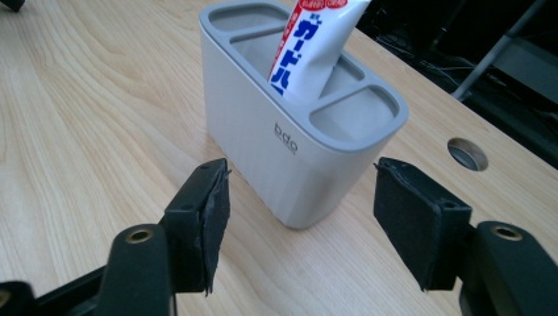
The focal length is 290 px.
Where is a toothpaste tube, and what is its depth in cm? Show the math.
Location: (324, 19)
Edges: (286, 28), (338, 56)
Size in the image = √((338 - 286)² + (56 - 28)²) = 59 px
True size ≈ 3.8 cm
Distance from the camera = focal length × true size / size in the image = 290 × 3.8 / 59 = 18.7 cm
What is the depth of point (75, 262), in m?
0.193
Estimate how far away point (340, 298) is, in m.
0.210
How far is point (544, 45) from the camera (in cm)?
122.2
